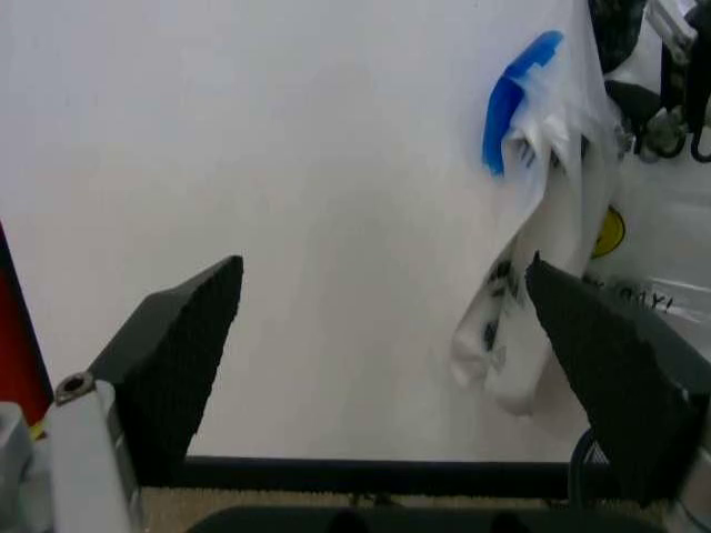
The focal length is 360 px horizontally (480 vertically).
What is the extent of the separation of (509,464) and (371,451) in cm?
22.3

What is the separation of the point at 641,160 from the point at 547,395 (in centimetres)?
26.9

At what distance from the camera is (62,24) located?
442 millimetres

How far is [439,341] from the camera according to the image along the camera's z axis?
0.529 meters

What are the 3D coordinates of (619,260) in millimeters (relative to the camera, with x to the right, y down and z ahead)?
(321, -6, 434)

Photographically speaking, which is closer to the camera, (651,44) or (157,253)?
(651,44)

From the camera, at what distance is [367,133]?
1.501 feet

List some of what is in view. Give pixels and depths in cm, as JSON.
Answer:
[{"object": "bag", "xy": [522, 322], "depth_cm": 44.4}]

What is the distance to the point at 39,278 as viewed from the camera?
1.763 feet

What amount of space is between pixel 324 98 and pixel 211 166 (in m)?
0.166

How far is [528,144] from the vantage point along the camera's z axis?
0.376 m

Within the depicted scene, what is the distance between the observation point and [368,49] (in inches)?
16.99

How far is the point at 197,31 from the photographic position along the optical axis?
435 mm

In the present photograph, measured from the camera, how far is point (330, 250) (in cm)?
50.1

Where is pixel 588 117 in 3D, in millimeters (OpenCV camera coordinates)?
(222, -107, 341)

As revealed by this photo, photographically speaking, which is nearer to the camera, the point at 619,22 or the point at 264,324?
the point at 619,22

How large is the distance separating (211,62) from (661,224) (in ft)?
1.819
